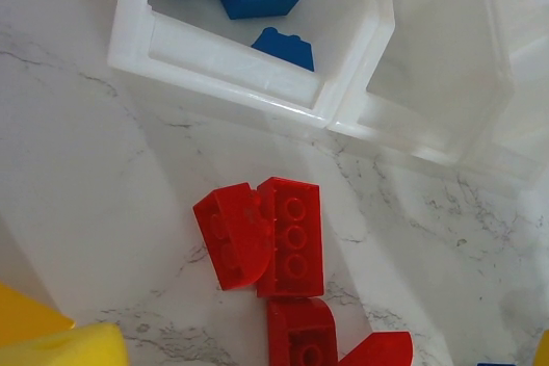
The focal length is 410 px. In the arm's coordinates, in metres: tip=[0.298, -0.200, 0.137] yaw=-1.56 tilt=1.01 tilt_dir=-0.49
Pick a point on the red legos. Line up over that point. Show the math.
Red legos: at (291, 239)
Going straight down, the gripper lands at: (168, 348)
Offset right in the image ≈ 0.054 m
Offset up in the image ≈ 0.058 m
Image right, in the arm's axes = (cos(yaw), sin(yaw)) = (cos(-1.56), sin(-1.56)) = (0.011, -1.000)
Image up, in the arm's axes = (-sin(yaw), cos(yaw)) = (1.000, 0.011)
Move = offset right × image right + offset up × image up = 0.054 × (0.011, -1.000) + 0.058 × (1.000, 0.011) = (0.059, -0.053) m
New position = tip + move = (0.298, -0.200) + (0.059, -0.053) = (0.357, -0.253) m
Length of the move = √(0.059² + (-0.053)²) = 0.079 m
Lined up before the move (within 0.02 m)? 0.079 ≥ 0.02, so no
